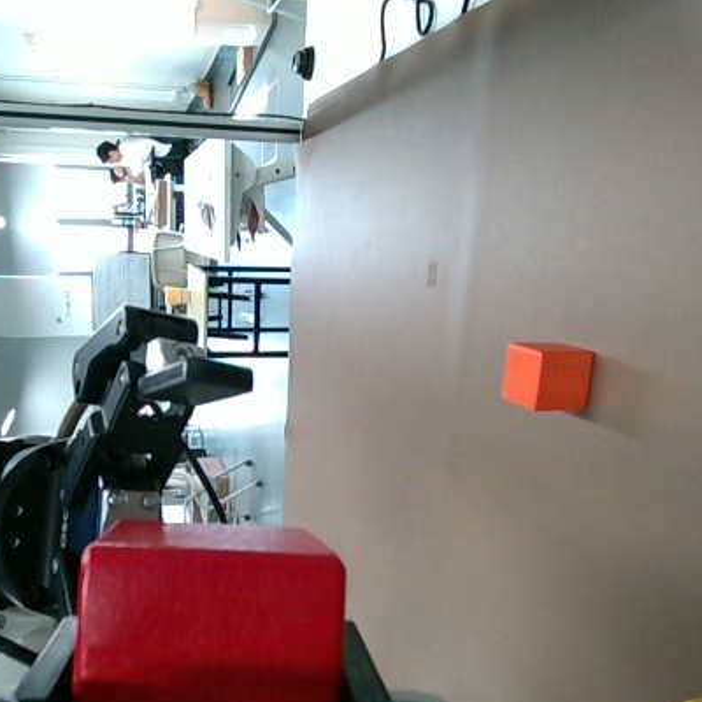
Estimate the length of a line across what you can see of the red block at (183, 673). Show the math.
Physical size ≈ 4.8 cm
Edges: (73, 668), (340, 682)
Size in pixels = √((340 - 73)² + (682 - 668)²) = 267 px
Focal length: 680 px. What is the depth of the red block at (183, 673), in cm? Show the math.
Depth = focal length · physical size / size in pixels = 680 · 4.8 / 267 = 12.2 cm
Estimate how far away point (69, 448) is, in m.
0.288
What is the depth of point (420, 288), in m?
0.856
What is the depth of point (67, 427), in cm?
32.4
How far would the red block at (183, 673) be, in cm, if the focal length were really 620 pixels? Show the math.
Depth = focal length · physical size / size in pixels = 620 · 4.8 / 267 = 11.1 cm
